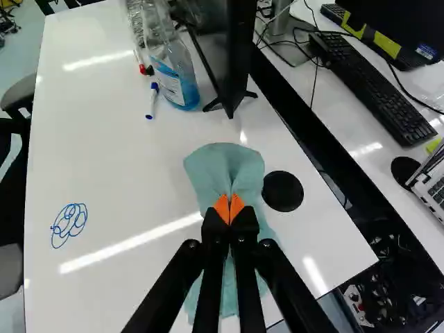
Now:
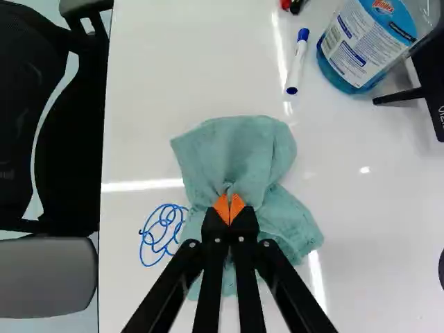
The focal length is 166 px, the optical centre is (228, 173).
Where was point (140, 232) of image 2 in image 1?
[51, 227]
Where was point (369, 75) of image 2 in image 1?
[181, 97]
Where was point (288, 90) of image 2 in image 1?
[146, 117]
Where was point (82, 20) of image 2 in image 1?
[19, 110]
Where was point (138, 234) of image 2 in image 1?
[50, 229]
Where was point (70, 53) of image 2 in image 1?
[13, 134]
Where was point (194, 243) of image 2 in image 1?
on the gripper
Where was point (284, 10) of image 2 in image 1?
[143, 74]
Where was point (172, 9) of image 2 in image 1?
[72, 90]
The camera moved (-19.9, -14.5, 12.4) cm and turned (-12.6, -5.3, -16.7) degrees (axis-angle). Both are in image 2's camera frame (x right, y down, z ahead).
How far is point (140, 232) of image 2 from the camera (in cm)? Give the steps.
Same point in image 1: (51, 227)
Lens distortion: too large to triangulate
Estimated depth ≈ 22.1 cm
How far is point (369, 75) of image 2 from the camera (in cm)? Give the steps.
Same point in image 1: (181, 97)
Lens distortion: small
Without the rotation = (181, 97) rotated by (12.6, 5.3, 16.7) degrees = (224, 39)
Disparity in x = 224 - 369 = -145 px
Pixels from centre = 224 - 228 = -4 px
Depth = (focal length · move right - pixels from centre · move ahead) / disparity = (166 · (-19.9) - (-4) · 12.4) / (-145) = (-3303.4 - (-49.6)) / (-145) = -3253.8 / (-145) = 22.4 cm
